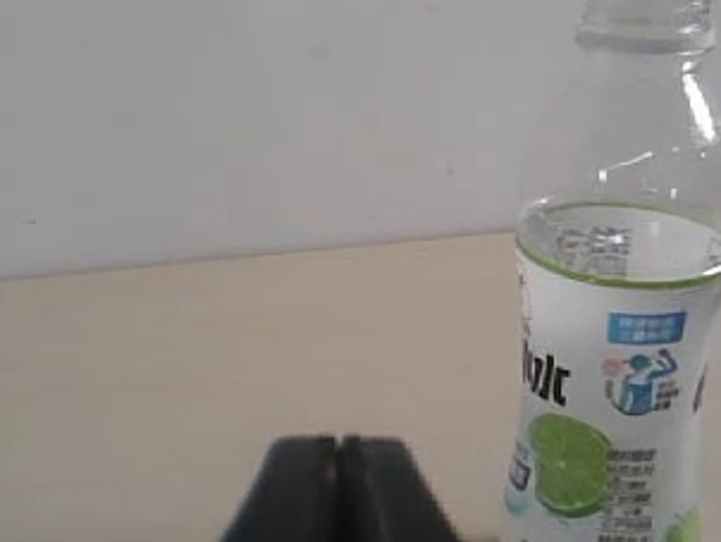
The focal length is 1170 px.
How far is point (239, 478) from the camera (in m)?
0.502
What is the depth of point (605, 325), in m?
0.366
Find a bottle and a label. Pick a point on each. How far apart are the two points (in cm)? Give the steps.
Bottle: at (631, 175), depth ≈ 36.2 cm
Label: at (598, 533), depth ≈ 39.6 cm
Gap in the image plane ≈ 11.9 cm
Depth gap = 39.6 - 36.2 = 3.4 cm
Total distance = √(gap in the image plane² + depth gap²) = √(11.9² + 3.4²) = 12.4 cm
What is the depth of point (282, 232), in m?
0.705
